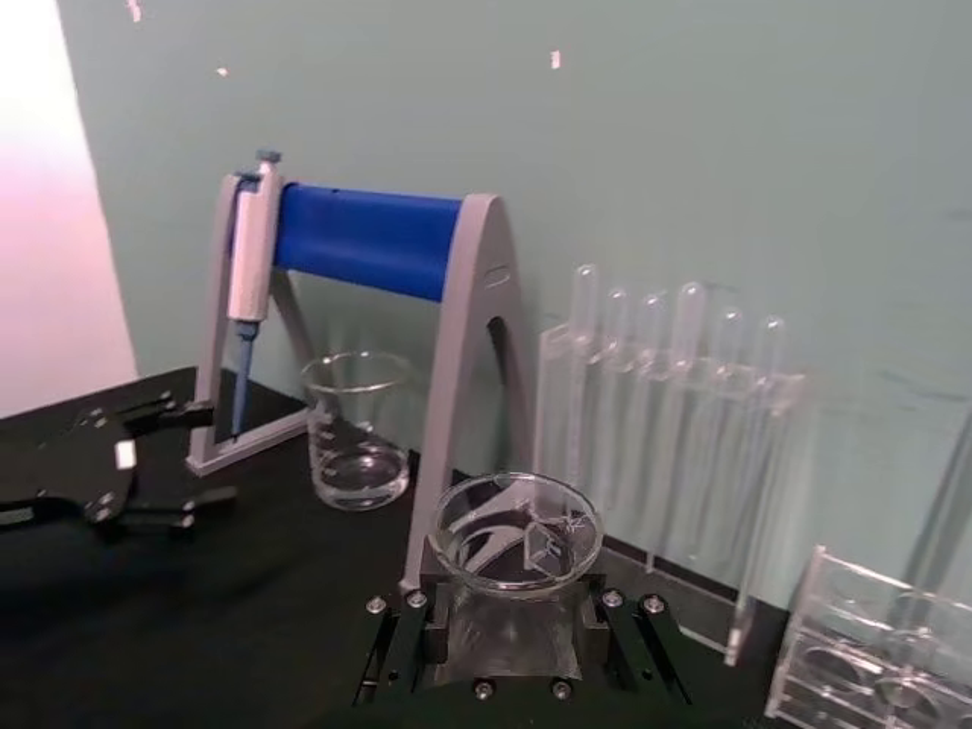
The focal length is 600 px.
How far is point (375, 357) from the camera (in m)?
0.552
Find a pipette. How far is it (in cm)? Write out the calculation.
Pixel: (258, 205)
Endpoints: (230, 291), (268, 296)
Apparent size = √((268 - 230)² + (296 - 291)²) = 38 px
Actual size ≈ 2.9 cm
Depth = focal length · actual size / apparent size = 600 · 2.9 / 38 = 45.8 cm
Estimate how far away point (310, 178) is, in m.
0.603
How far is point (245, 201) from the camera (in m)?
0.469
